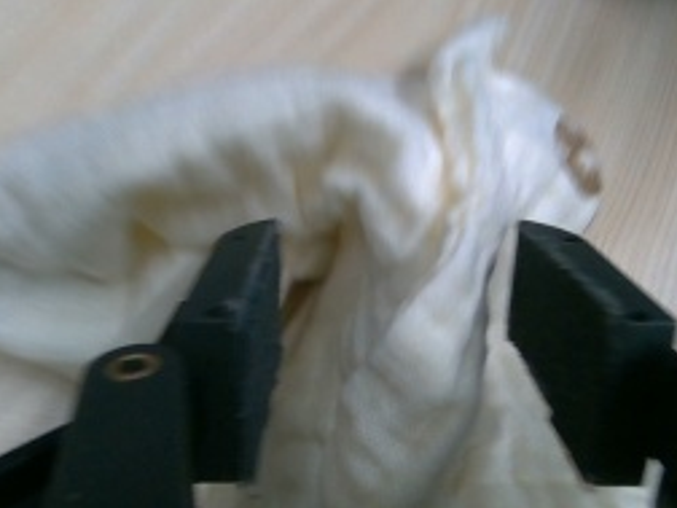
Query: How far away from the viewer does the surface at (640, 165) sit?
A. 6.7 inches B. 1.6 inches C. 3.3 inches
Result: A.
Query: How far away from the viewer does the surface at (538, 240) sit?
A. 2.1 inches B. 3.6 inches
Result: B.
Query: How far away from the viewer does the surface at (22, 47) sit?
A. 2.8 inches B. 6.0 inches
Result: B.
Query: How far away from the viewer does the surface at (149, 380) sit?
A. 2.5 inches B. 7.5 inches C. 4.4 inches
Result: A.
Query: How far away from the viewer does the surface at (329, 151) sit?
A. 4.1 inches B. 6.3 inches
Result: A.
Query: How far away from the viewer does the surface at (648, 20) sit?
A. 7.8 inches B. 3.7 inches
Result: A.
Query: From this vantage point, how far off is the surface at (49, 6)?
A. 6.3 inches B. 3.7 inches C. 2.1 inches D. 1.2 inches
Result: A.
Query: how far between the surface at (640, 165) and the surface at (22, 47)
A. 3.5 inches B. 9.8 inches C. 4.9 inches D. 7.0 inches
Result: D.
